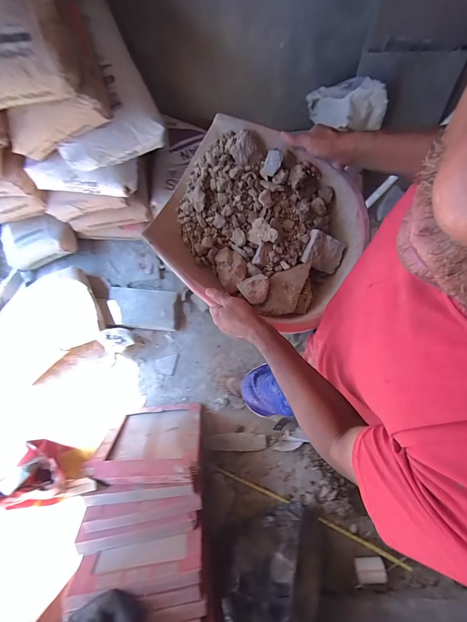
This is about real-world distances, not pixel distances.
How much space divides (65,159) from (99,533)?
4.324 ft

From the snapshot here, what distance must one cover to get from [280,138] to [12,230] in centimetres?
136.1

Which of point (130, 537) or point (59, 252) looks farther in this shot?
point (59, 252)

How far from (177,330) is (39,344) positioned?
0.646 metres

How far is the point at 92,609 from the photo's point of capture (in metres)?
0.762

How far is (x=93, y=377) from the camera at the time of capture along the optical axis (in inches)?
59.70

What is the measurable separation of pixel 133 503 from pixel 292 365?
0.939 m

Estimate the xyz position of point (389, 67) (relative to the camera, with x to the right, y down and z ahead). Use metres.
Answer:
(0.718, -1.090, 1.444)

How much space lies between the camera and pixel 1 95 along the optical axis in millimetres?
920

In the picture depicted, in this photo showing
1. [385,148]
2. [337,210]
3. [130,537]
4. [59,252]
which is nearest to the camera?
[385,148]

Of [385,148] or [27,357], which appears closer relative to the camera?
[385,148]

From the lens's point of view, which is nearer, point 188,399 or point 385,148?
point 385,148

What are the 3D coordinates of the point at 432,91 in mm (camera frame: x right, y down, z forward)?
(987, -1057, 1534)

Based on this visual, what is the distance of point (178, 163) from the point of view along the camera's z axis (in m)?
1.557

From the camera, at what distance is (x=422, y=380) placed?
0.215 m

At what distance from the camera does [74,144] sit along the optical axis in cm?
111.1

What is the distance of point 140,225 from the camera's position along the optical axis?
1.514 meters

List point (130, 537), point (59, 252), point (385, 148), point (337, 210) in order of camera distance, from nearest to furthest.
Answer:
point (385, 148)
point (337, 210)
point (130, 537)
point (59, 252)

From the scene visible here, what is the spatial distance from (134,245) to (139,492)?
3.802 ft

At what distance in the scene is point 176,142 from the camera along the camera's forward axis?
1.603 metres

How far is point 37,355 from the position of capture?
1442mm

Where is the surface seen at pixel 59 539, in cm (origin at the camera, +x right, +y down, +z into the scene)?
(-73.6, 98.3, 117.9)

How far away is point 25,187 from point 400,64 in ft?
5.596
